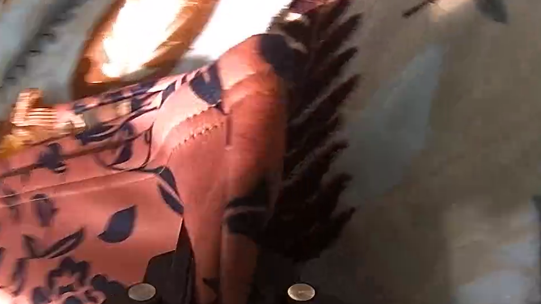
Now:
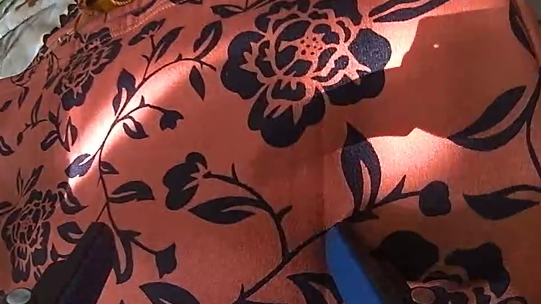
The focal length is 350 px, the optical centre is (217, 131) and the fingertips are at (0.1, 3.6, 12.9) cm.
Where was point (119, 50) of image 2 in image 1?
out of view
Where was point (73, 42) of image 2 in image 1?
out of view
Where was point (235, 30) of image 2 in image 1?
[34, 280]
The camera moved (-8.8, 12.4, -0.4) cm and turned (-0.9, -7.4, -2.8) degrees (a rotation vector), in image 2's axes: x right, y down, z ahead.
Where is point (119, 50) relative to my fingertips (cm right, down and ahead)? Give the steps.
Same point in image 1: out of view, so can't triangulate
Depth by eye: about 22.6 cm
Right of the camera: about -6.6 cm
Down from the camera: about -5.5 cm
From the fingertips = (right, down, depth) - fingertips = (-6.6, -5.5, 22.6) - (0.1, 3.6, 12.9) = (-6.7, -9.1, 9.7) cm
Between the fingers? no
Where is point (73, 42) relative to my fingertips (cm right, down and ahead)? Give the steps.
Same point in image 1: out of view, so can't triangulate
Depth by eye: about 28.6 cm
Right of the camera: about -12.9 cm
Down from the camera: about -8.0 cm
From the fingertips = (right, down, depth) - fingertips = (-12.9, -8.0, 28.6) - (0.1, 3.6, 12.9) = (-13.0, -11.6, 15.7) cm
Between the fingers? no
